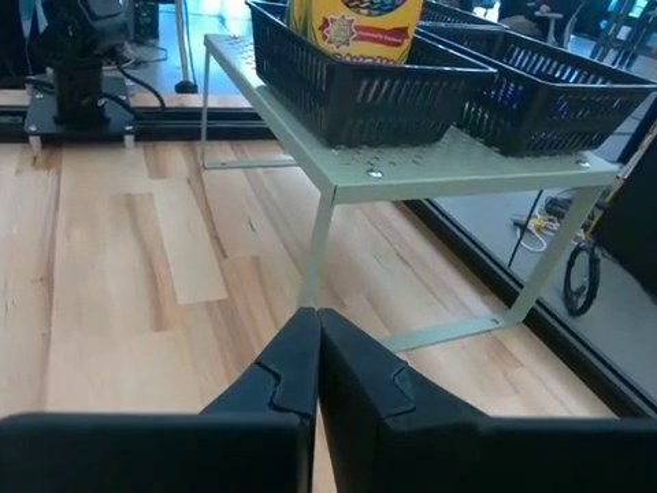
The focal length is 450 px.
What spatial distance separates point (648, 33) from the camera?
10.836 feet

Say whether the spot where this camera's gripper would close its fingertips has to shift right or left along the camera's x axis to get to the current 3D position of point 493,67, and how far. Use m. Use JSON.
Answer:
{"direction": "right", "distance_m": 0.106}

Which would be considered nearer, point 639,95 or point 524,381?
point 639,95

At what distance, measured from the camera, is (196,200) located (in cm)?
47.2

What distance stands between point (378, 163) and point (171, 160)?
352 mm

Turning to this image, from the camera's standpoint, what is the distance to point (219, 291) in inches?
14.49

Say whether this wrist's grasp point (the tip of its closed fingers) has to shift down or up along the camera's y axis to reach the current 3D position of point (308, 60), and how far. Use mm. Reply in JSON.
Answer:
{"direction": "up", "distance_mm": 127}

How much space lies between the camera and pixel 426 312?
40.3 cm

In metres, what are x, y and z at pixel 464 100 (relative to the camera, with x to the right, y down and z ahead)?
(0.082, -0.089, 0.281)

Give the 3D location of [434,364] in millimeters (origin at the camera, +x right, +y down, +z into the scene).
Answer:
(81, 92, 355)

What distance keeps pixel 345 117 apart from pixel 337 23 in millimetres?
72

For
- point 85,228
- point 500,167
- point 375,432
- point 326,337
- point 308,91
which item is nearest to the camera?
point 375,432

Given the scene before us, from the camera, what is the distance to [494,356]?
37.7 cm

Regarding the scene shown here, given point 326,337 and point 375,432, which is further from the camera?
point 326,337

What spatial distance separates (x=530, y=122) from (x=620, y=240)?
7.831 ft

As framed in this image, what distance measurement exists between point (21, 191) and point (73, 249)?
0.120 m

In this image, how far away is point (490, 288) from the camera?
17.84 inches

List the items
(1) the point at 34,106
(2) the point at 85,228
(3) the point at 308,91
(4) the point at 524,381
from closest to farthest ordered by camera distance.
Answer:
1. (3) the point at 308,91
2. (4) the point at 524,381
3. (2) the point at 85,228
4. (1) the point at 34,106

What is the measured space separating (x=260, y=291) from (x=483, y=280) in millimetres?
227

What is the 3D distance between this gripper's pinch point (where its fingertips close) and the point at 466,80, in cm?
21.2

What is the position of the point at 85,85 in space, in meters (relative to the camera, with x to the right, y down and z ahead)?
(-0.288, -0.191, 0.497)

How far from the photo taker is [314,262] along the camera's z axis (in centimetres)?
26.7

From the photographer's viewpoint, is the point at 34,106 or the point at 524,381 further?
the point at 34,106

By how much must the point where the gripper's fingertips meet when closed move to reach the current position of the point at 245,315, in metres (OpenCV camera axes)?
(-0.066, 0.036, 0.242)

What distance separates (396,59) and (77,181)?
35.6 centimetres

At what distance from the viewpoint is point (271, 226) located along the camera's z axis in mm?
463

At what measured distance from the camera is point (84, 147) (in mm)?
516
